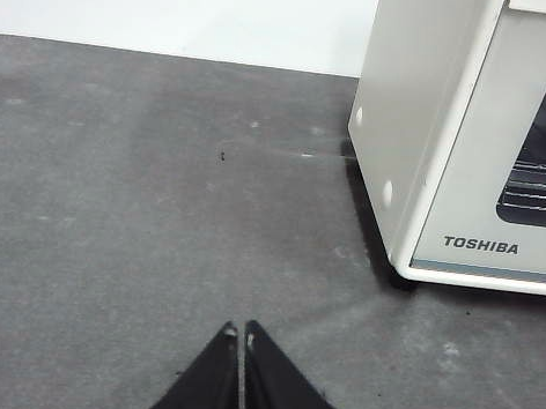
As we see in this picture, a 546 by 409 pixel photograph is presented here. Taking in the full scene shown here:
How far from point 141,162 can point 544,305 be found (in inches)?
12.20

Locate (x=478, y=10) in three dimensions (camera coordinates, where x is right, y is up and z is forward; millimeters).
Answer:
(86, 82, 230)

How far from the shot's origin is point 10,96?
0.51 m

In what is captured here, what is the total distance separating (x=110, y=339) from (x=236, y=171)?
0.20 metres

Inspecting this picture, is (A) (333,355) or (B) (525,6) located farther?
(A) (333,355)

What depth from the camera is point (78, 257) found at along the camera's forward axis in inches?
12.53

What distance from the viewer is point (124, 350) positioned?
0.862 ft

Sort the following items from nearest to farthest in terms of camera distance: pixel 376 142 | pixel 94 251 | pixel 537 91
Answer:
pixel 537 91 → pixel 94 251 → pixel 376 142

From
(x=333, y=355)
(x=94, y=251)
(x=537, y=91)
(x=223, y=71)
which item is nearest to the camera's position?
(x=537, y=91)

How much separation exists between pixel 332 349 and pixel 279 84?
420 millimetres

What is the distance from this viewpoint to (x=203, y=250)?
1.121 feet

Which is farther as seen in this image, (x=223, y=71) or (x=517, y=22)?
(x=223, y=71)

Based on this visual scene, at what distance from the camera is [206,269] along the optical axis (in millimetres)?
325

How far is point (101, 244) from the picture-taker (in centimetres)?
33.1

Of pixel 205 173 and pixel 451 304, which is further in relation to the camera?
pixel 205 173

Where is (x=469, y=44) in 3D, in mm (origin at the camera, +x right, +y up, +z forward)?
(85, 70, 237)

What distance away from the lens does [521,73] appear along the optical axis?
0.791 ft

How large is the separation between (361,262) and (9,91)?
0.39 metres

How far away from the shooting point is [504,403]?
0.27 meters

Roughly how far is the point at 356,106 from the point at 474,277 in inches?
7.51

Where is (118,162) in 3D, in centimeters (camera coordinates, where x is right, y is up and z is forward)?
(-12.7, 3.5, 42.6)

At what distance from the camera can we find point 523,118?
0.831ft

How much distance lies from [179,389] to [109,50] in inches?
26.02
